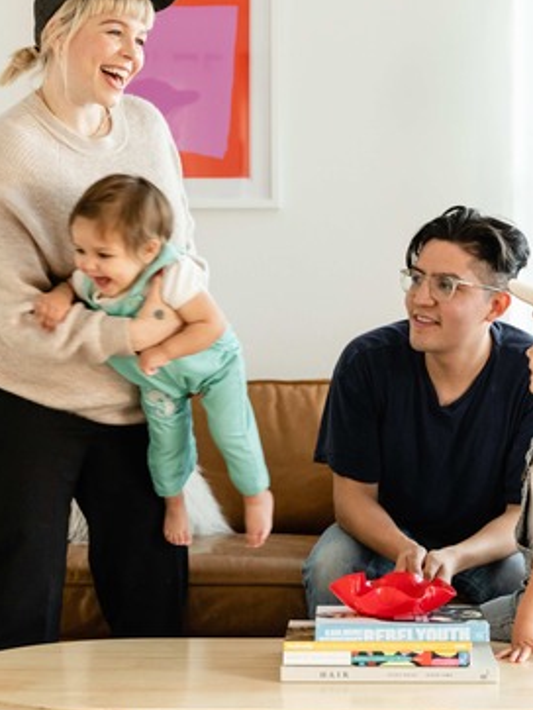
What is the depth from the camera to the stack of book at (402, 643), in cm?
225.8
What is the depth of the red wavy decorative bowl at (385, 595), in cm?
243.6
